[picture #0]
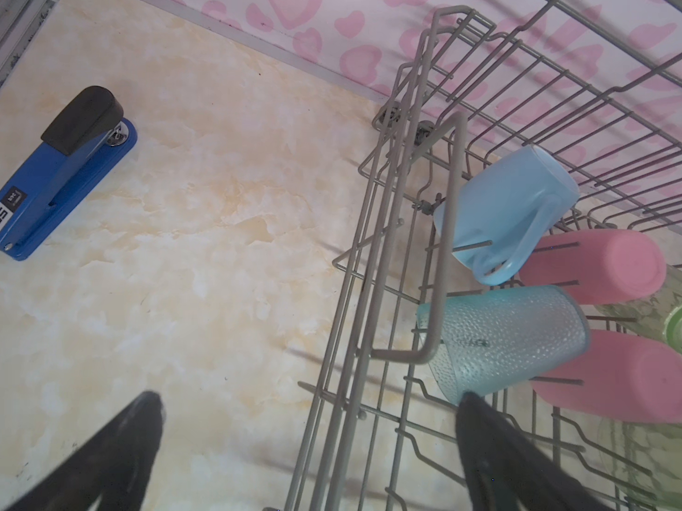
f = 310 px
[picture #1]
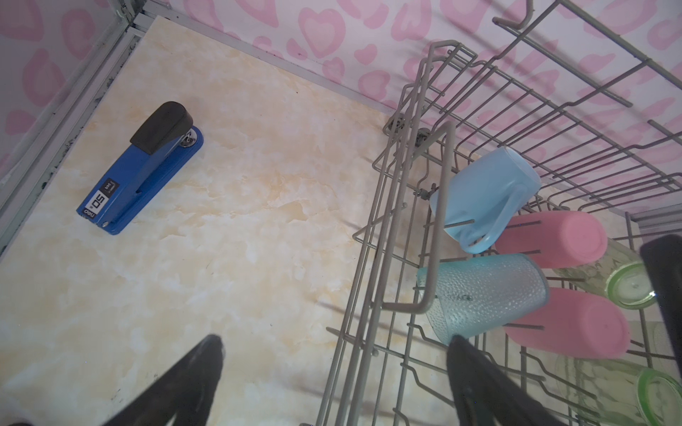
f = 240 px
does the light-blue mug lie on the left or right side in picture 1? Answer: right
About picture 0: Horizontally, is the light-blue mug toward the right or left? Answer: right
